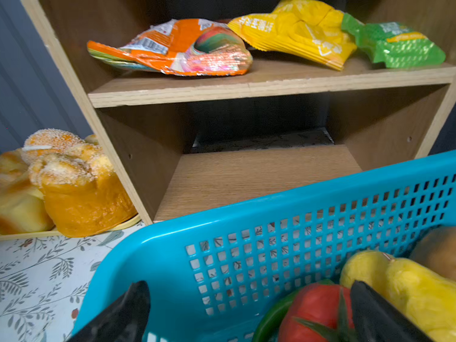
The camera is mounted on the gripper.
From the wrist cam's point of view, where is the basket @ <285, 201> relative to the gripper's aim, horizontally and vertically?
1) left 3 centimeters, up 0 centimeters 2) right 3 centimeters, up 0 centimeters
2) right 3 centimeters, up 0 centimeters
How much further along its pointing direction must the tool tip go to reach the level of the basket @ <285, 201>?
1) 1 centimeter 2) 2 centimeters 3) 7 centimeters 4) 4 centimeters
3) 7 centimeters
